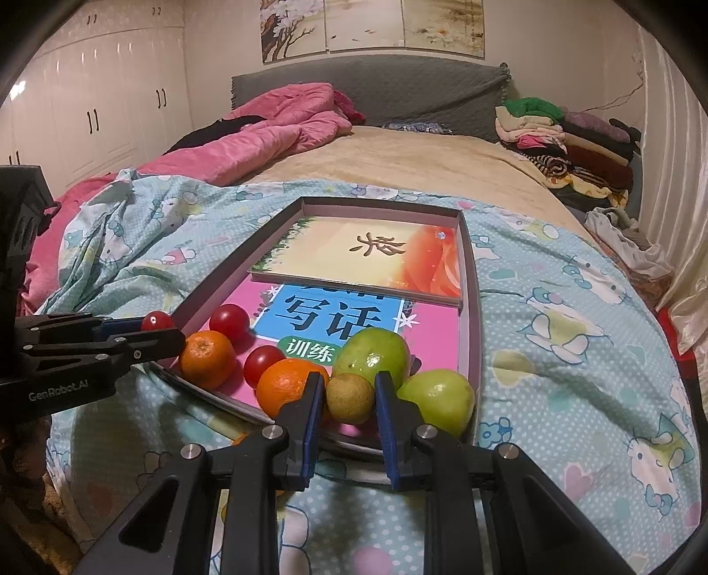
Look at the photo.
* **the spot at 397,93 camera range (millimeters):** 1399
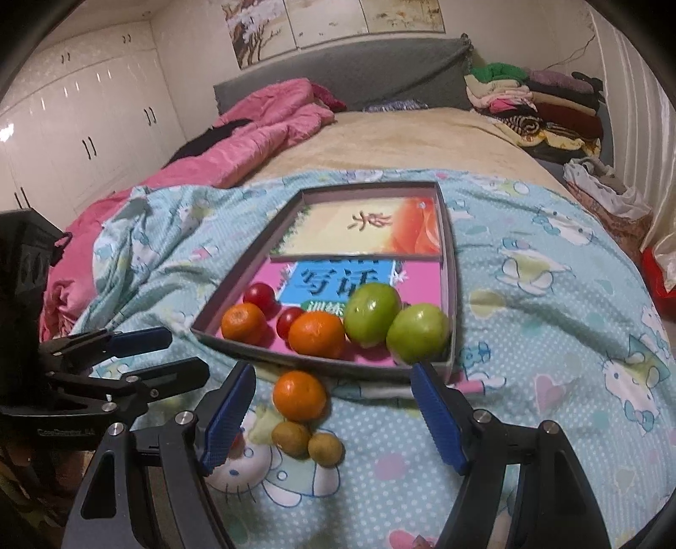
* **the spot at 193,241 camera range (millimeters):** 418
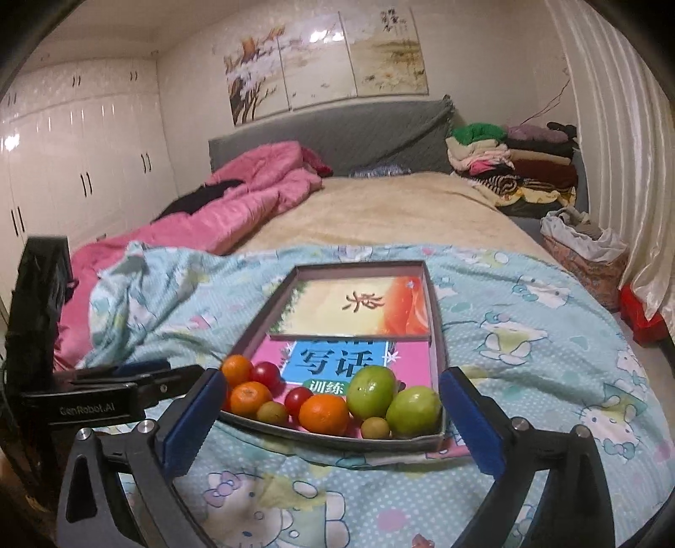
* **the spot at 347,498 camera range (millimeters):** 156
